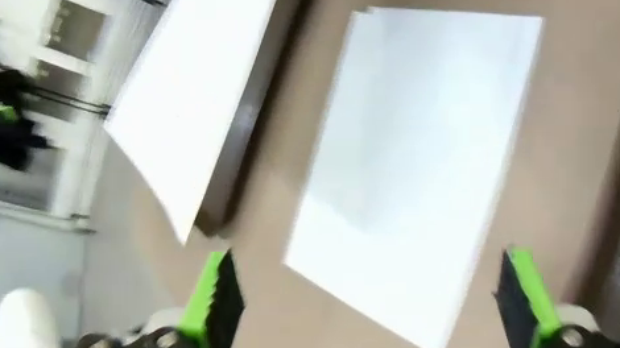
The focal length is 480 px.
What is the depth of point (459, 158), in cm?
39.8
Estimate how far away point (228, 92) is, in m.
0.286
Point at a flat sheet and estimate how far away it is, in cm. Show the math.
Position in the image: (417, 165)
Edges: (366, 316), (452, 12)
Size in pixels = √((452 − 366)² + (316 − 12)²) = 316 px
Actual size ≈ 29.9 cm
Distance from the camera = focal length × actual size ÷ size in pixels = 480 × 29.9 ÷ 316 = 45.4 cm
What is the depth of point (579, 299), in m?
0.276
